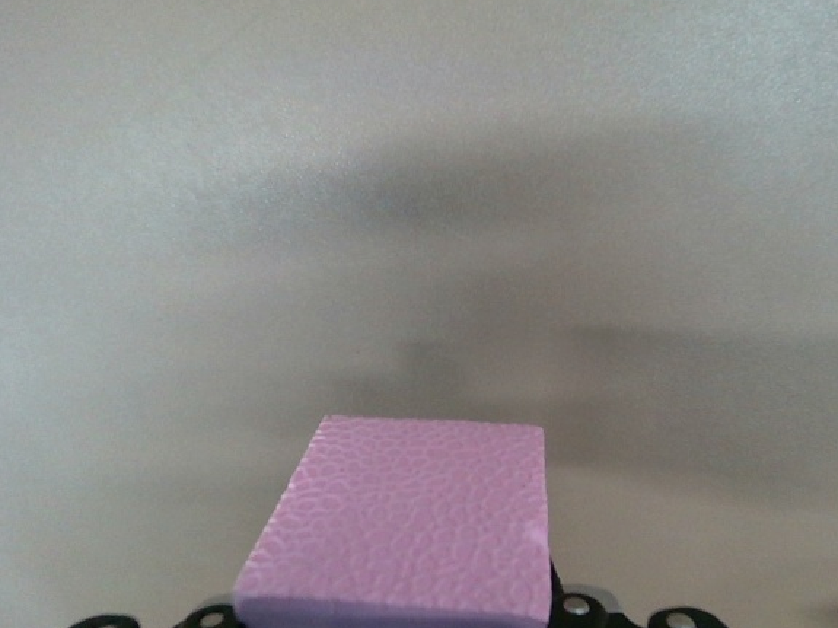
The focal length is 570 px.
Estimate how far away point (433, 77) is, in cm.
20.0
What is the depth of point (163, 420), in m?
0.300
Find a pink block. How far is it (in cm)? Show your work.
Position in the image: (394, 577)
Edge pixels: (249, 555), (548, 555)
Size in pixels = 548 - 249 = 299 px
True size: about 6.1 cm
Depth = focal length * true size / size in pixels = 570 * 6.1 / 299 = 11.6 cm
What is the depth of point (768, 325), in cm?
19.8
